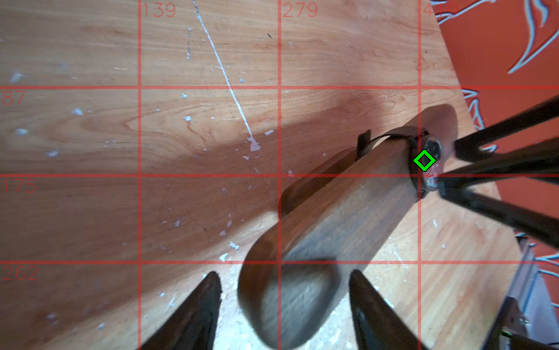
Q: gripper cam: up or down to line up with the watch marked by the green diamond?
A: up
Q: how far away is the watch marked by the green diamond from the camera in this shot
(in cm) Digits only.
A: 13.7
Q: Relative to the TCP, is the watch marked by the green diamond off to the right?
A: yes
